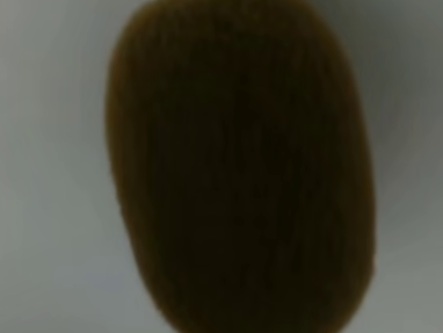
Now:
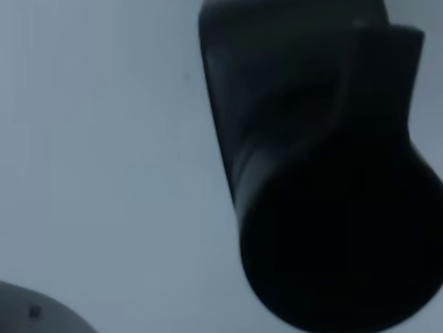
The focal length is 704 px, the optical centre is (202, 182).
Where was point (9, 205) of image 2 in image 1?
out of view
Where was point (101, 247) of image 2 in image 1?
out of view
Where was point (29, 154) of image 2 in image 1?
out of view
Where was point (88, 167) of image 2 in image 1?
out of view
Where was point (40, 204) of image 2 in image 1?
out of view
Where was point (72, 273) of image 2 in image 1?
out of view
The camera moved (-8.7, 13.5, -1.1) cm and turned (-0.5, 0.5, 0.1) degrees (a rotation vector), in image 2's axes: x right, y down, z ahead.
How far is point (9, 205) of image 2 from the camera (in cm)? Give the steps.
Match in image 1: out of view, so can't triangulate
Estimated depth ≈ 25.8 cm
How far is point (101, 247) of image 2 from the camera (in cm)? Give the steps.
Match in image 1: out of view, so can't triangulate
Estimated depth ≈ 26.6 cm
